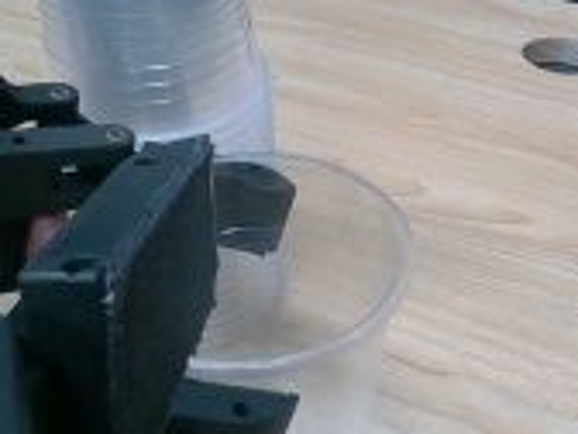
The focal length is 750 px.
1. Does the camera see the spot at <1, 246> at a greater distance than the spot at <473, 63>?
no
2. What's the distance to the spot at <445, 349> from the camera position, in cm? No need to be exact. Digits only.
27
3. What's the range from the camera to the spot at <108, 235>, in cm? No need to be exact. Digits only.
8
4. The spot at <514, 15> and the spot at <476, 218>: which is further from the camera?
spot at <514, 15>
